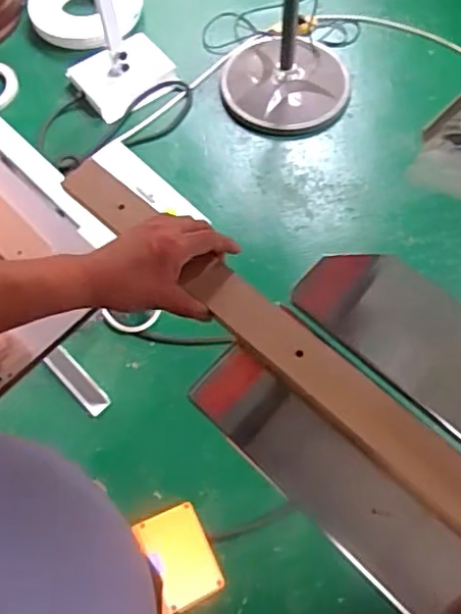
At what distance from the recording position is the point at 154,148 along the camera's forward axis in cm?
179.6

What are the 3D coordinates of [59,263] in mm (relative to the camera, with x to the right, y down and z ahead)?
(-158, -42, 569)

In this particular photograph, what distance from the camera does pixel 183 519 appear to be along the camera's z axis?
54.45 inches

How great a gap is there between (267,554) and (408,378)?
0.930 meters

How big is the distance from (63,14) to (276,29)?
0.720m

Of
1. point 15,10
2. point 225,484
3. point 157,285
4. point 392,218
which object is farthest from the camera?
point 15,10

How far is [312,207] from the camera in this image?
178.1 centimetres

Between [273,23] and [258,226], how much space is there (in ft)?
2.550

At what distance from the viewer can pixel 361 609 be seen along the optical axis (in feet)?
4.387

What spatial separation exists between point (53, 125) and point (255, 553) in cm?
132.9

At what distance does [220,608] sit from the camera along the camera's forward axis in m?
1.382

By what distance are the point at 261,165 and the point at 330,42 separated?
1.868 feet

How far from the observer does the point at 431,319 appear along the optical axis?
610mm

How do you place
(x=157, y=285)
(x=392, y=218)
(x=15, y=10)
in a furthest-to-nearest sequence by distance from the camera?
(x=15, y=10) → (x=392, y=218) → (x=157, y=285)

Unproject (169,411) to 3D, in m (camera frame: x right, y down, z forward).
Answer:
(-0.147, 0.244, 1.539)

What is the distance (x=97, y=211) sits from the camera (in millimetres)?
678

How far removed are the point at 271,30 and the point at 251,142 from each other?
461mm

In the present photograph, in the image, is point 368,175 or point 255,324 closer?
point 255,324

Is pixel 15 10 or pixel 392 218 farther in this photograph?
pixel 15 10

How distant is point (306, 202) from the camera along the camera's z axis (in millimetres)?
1782

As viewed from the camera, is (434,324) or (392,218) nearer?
(434,324)

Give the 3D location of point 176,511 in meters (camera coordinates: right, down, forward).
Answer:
(-0.114, 0.426, 1.392)

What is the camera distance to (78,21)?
6.284ft
